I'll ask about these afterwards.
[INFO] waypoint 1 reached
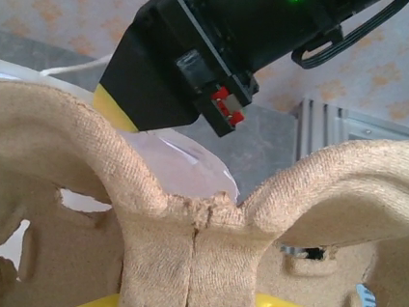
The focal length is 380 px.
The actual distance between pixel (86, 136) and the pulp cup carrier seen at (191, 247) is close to 29 mm.
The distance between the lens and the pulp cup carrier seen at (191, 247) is 72 mm.
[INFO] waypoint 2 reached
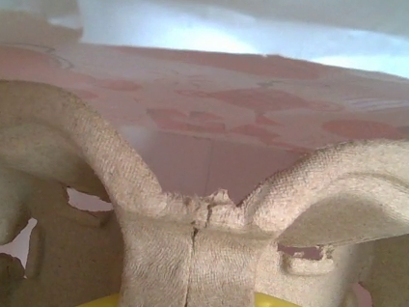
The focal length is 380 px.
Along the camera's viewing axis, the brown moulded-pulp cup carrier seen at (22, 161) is 88 mm out.
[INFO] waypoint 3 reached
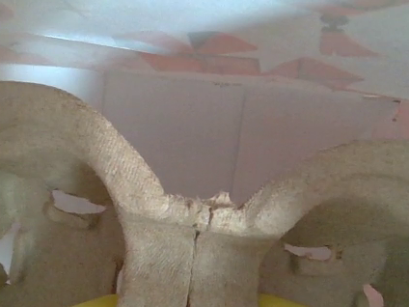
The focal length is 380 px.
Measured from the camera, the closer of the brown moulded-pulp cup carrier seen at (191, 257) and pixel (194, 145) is the brown moulded-pulp cup carrier seen at (191, 257).
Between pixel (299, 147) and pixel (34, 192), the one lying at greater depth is pixel (299, 147).
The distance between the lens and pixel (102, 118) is 71 mm.
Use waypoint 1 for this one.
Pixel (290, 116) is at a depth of 732 mm.
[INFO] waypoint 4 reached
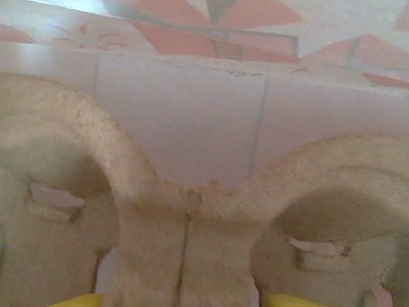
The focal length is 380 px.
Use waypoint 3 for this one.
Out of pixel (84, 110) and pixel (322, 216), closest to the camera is pixel (84, 110).
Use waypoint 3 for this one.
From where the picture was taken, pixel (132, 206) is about 69 mm away.
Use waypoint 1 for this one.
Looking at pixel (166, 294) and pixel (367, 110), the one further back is pixel (367, 110).
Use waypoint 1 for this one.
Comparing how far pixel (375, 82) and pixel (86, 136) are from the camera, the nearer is pixel (86, 136).
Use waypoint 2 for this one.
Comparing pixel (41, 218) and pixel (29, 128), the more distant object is pixel (41, 218).
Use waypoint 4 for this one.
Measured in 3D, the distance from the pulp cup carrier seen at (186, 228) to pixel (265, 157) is 99 mm.
